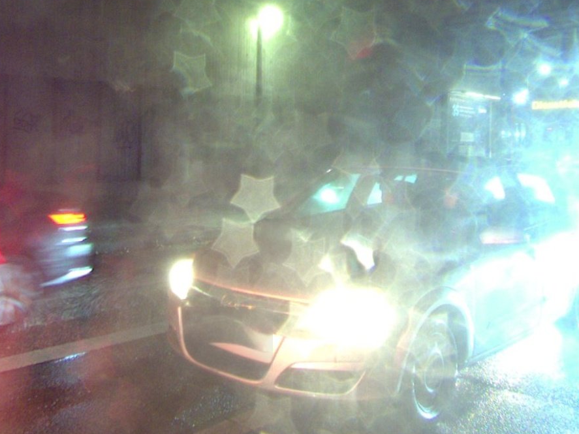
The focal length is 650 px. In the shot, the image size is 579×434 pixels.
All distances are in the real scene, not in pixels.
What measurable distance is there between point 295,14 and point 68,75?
9160mm

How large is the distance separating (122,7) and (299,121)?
21.3ft

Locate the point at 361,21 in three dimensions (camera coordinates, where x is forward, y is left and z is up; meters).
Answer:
(21.51, -2.36, 6.18)

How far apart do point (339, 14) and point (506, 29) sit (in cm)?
647

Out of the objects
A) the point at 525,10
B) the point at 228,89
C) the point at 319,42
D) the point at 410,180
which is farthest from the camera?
the point at 525,10

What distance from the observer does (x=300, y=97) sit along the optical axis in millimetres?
17910

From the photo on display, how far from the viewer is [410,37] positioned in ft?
77.6

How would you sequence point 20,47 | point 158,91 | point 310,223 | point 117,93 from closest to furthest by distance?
point 310,223 → point 20,47 → point 117,93 → point 158,91

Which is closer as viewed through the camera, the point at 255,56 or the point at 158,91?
the point at 158,91

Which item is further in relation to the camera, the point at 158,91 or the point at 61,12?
the point at 158,91

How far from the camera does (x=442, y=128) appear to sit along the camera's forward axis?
24458 mm

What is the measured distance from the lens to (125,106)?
13239 mm

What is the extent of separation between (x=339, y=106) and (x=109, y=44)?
8332 mm

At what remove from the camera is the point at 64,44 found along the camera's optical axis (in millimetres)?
11929

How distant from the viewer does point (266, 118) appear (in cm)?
1687

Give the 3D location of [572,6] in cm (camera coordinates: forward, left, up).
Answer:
(1902, -775, 565)

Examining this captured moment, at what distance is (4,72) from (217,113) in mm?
5605

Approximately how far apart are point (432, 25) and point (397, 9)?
11.1 ft

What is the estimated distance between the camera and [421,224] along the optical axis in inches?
216

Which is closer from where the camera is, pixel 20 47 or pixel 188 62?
pixel 20 47

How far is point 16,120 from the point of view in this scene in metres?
11.2

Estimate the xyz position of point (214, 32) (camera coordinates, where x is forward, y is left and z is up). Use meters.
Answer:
(15.14, 1.77, 4.22)

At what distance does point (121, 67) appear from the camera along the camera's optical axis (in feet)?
42.9
